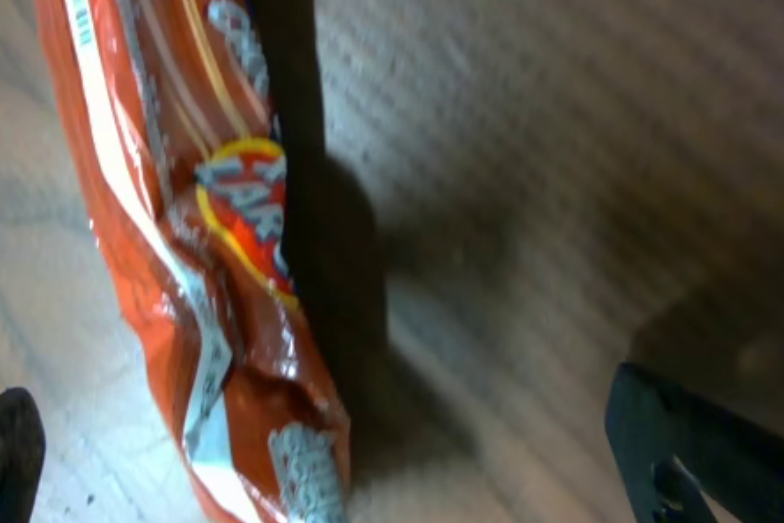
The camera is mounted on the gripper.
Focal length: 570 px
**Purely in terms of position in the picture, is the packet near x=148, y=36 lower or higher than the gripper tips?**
higher

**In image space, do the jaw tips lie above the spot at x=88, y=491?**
yes

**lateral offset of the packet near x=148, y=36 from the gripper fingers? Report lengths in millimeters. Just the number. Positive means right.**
-24

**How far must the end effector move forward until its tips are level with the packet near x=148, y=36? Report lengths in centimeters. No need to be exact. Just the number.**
2

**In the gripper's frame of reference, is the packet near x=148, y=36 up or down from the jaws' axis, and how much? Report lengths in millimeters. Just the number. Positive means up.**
60

